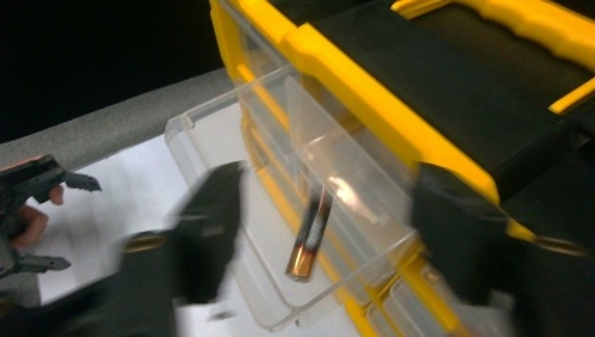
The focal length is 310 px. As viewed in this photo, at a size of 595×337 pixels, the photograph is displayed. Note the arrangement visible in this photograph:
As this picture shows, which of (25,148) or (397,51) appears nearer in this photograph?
(397,51)

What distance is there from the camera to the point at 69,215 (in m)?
0.458

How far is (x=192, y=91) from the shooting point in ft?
4.760

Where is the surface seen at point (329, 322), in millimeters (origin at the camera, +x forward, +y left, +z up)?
(370, -39, -188)

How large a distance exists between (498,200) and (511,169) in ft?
0.042

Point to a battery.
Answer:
(310,243)

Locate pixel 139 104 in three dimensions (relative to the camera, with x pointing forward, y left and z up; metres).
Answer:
(1.430, 0.741, 0.299)

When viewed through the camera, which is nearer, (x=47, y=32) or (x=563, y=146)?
(x=563, y=146)

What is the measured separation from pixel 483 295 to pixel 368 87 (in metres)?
0.100

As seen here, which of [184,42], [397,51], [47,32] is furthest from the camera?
[184,42]

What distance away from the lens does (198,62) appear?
4.516 ft

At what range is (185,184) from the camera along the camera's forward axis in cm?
48.3

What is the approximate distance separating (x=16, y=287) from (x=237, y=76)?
0.410m

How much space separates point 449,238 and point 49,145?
1659 millimetres

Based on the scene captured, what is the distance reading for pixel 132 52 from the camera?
47.14 inches

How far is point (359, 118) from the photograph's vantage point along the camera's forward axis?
15.2 centimetres

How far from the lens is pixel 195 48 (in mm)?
1320

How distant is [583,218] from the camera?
10.7 centimetres
